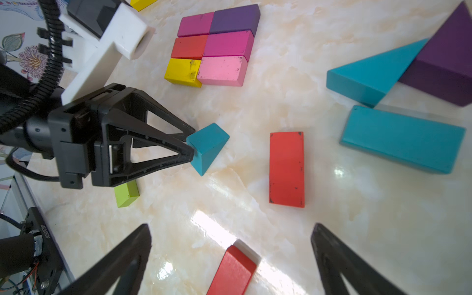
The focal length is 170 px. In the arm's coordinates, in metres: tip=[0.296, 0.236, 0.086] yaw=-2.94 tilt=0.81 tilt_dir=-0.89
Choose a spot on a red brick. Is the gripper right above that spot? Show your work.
Red brick: pixel (286, 169)
Where the gripper would land: (264, 214)
Offset right in the image ≈ 0.025 m
Offset up in the image ≈ 0.040 m
Image right, in the arm's axes = (cos(yaw), sin(yaw)) = (cos(-2.94), sin(-2.94)) = (-0.980, -0.200)
Image up, in the arm's axes = (-sin(yaw), cos(yaw)) = (0.200, -0.980)
Move = offset right × image right + offset up × image up = 0.025 × (-0.980, -0.200) + 0.040 × (0.200, -0.980) = (-0.017, -0.044) m
Goal = tip + move = (0.296, 0.236) + (-0.017, -0.044) = (0.279, 0.192) m
Length of the move = √((-0.017)² + (-0.044)²) = 0.047 m
Lined up (within 0.02 m)? 0.047 ≥ 0.02, so no
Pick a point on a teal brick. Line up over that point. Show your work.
Teal brick: pixel (401, 140)
Where the gripper would land: (264, 214)
Offset right in the image ≈ 0.104 m
Offset up in the image ≈ 0.056 m
Image right, in the arm's axes = (cos(yaw), sin(yaw)) = (cos(-2.94), sin(-2.94)) = (-0.980, -0.200)
Image up, in the arm's axes = (-sin(yaw), cos(yaw)) = (0.200, -0.980)
Move = offset right × image right + offset up × image up = 0.104 × (-0.980, -0.200) + 0.056 × (0.200, -0.980) = (-0.091, -0.076) m
Goal = tip + move = (0.296, 0.236) + (-0.091, -0.076) = (0.205, 0.160) m
Length of the move = √((-0.091)² + (-0.076)²) = 0.119 m
Lined up before the move (within 0.02 m)? 0.119 ≥ 0.02, so no
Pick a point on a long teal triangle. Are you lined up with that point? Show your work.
Long teal triangle: pixel (370, 74)
Where the gripper would land: (264, 214)
Offset right in the image ≈ 0.090 m
Offset up in the image ≈ 0.100 m
Image right, in the arm's axes = (cos(yaw), sin(yaw)) = (cos(-2.94), sin(-2.94)) = (-0.980, -0.200)
Image up, in the arm's axes = (-sin(yaw), cos(yaw)) = (0.200, -0.980)
Move = offset right × image right + offset up × image up = 0.090 × (-0.980, -0.200) + 0.100 × (0.200, -0.980) = (-0.068, -0.116) m
Goal = tip + move = (0.296, 0.236) + (-0.068, -0.116) = (0.228, 0.120) m
Length of the move = √((-0.068)² + (-0.116)²) = 0.134 m
Lined up (within 0.02 m)? 0.134 ≥ 0.02, so no
